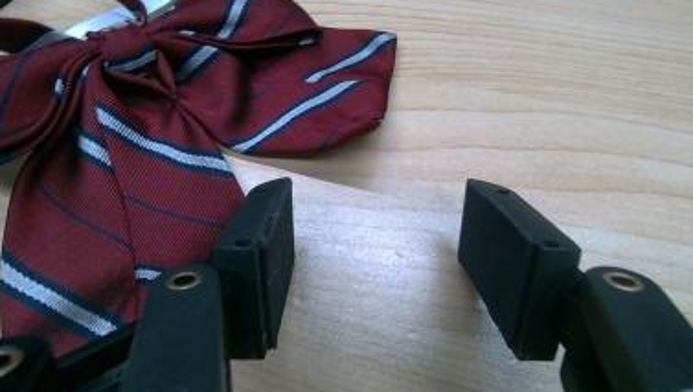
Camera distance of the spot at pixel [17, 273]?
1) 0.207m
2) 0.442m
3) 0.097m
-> 3
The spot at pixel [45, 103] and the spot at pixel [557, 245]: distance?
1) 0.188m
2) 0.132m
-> 2
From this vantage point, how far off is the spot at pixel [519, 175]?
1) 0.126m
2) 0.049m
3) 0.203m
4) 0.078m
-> 1
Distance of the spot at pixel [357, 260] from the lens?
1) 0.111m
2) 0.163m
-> 1
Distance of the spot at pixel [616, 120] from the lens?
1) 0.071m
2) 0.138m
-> 2
